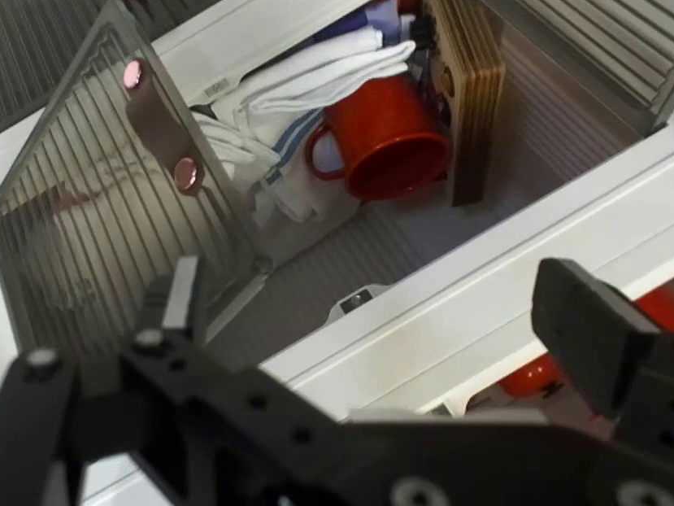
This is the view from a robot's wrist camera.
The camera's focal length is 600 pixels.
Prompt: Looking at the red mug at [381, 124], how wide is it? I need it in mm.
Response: 112 mm

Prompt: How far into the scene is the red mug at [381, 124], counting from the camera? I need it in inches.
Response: 19.0 in

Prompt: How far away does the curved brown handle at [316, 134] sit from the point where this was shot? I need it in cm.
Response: 51.8 cm

